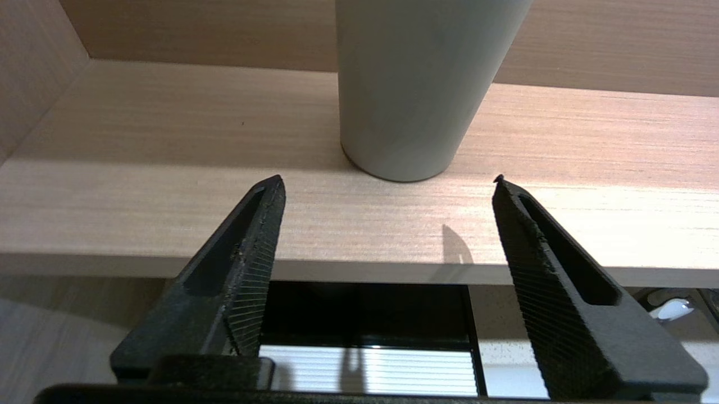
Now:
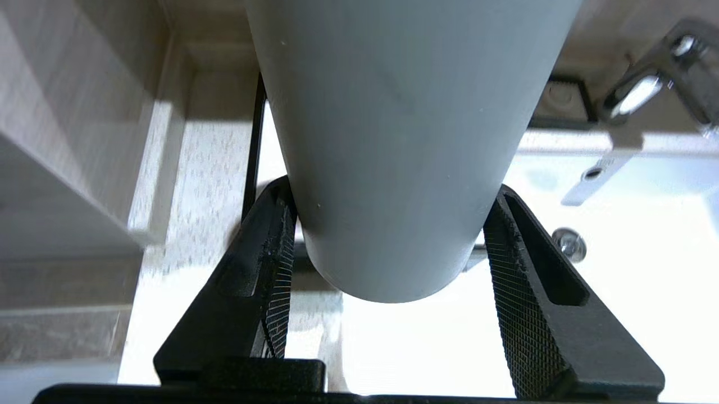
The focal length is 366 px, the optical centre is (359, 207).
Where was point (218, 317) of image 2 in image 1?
on the gripper
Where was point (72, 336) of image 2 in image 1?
out of view
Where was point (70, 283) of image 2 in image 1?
out of view
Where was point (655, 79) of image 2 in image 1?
[689, 305]
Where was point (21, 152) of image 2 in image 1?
out of view
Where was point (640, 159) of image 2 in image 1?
hidden
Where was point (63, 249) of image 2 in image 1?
out of view
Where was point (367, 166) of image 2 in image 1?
moved
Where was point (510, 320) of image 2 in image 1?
on the gripper
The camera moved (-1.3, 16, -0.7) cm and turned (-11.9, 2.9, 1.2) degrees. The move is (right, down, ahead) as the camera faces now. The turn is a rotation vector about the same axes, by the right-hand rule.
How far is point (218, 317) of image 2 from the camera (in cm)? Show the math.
In image 1: it moves with the camera, so can't triangulate
Depth by eye ≈ 7.6 cm
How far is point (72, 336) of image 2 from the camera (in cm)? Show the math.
In image 1: out of view, so can't triangulate
Depth by eye ≈ 50.3 cm
